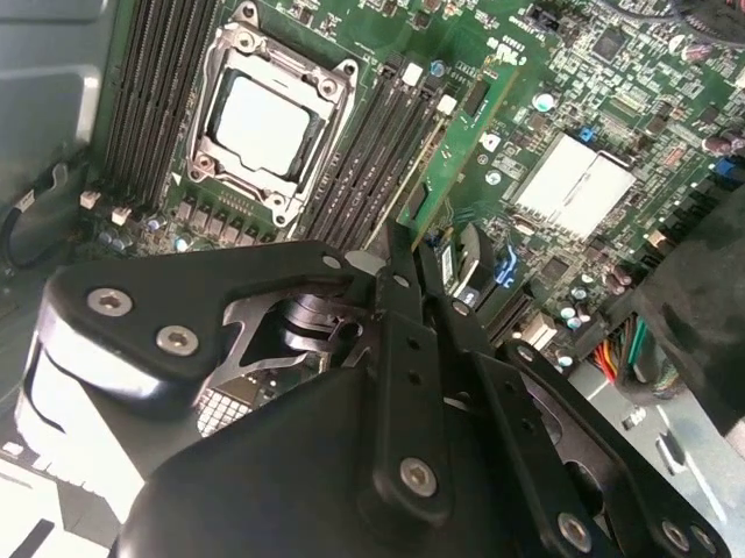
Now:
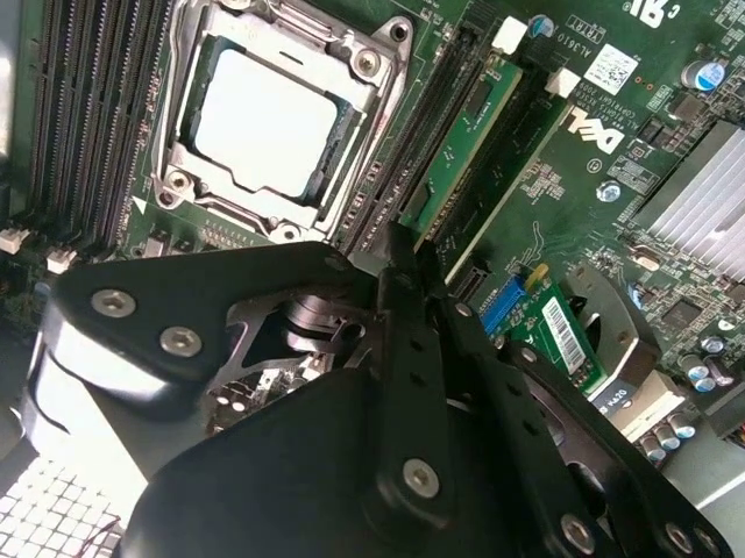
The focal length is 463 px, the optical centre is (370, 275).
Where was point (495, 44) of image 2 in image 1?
[404, 80]
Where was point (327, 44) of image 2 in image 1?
[303, 75]
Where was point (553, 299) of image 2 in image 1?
[448, 247]
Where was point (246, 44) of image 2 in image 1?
[251, 74]
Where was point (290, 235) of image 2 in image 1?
[278, 202]
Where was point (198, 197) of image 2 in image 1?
[217, 173]
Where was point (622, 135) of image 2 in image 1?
[499, 139]
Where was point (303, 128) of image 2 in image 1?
[287, 128]
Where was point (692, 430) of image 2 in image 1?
[569, 360]
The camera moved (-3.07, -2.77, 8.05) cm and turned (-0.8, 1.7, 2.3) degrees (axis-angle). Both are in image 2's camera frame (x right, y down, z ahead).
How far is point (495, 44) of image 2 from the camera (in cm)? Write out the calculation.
Same point in image 1: (404, 80)
Lens distortion: small
With the camera's turn undone = (404, 80) rotated by (0.8, -1.7, -2.3) degrees = (382, 72)
Disparity in x = 382 - 495 = -113 px
Pixels from centre = 382 - 370 = 12 px
Depth = (focal length · move right - pixels from centre · move ahead) / disparity = (463 · (-3.07) - 12 · 8.05) / (-113) = (-1421.41 - 96.6) / (-113) = -1518.01 / (-113) = 13.4 cm
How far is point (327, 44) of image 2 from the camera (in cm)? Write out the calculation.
Same point in image 1: (303, 75)
Lens distortion: small
With the camera's turn undone = (303, 75) rotated by (0.8, -1.7, -2.3) degrees = (280, 69)
Disparity in x = 280 - 327 = -47 px
Pixels from centre = 280 - 370 = -90 px
Depth = (focal length · move right - pixels from centre · move ahead) / disparity = (463 · (-3.07) - (-90) · 8.05) / (-47) = (-1421.41 - (-724.5)) / (-47) = -696.91 / (-47) = 14.8 cm
